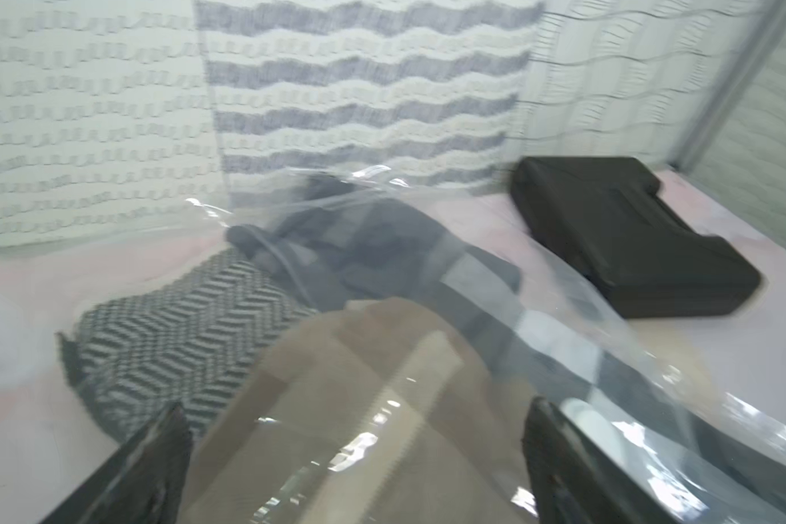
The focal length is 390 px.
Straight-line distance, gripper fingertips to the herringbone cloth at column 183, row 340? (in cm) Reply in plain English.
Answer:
Distance from the fingertips to the herringbone cloth at column 183, row 340: 29.3 centimetres.
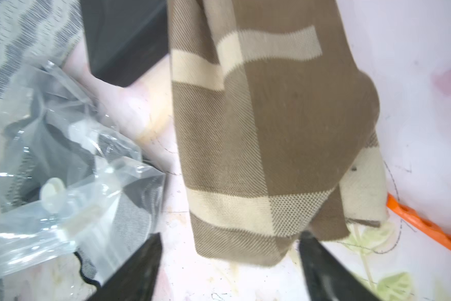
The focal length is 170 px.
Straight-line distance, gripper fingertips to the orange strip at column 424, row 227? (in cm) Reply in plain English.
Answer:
Distance from the fingertips to the orange strip at column 424, row 227: 15.8 centimetres.
